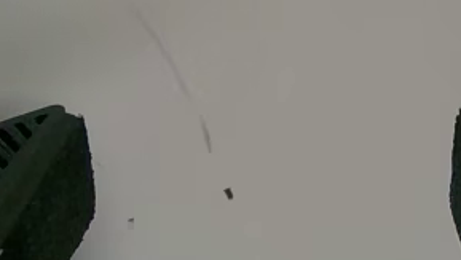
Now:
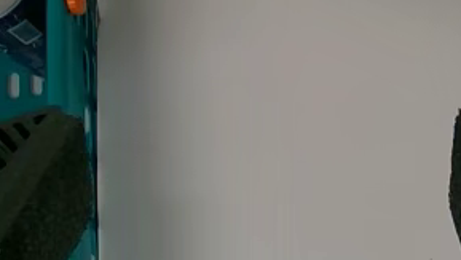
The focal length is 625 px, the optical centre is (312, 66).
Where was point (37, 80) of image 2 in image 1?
out of view
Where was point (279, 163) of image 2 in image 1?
out of view
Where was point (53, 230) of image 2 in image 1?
on the gripper
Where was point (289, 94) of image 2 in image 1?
out of view
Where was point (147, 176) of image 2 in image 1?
out of view
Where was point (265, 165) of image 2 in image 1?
out of view
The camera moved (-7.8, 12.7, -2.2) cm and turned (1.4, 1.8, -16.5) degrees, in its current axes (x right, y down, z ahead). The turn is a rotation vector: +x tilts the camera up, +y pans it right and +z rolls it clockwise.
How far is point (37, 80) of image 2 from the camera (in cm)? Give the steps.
In image 1: out of view, so can't triangulate
Depth: about 49.1 cm
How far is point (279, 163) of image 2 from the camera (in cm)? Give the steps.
In image 1: out of view, so can't triangulate
Depth: about 33.7 cm
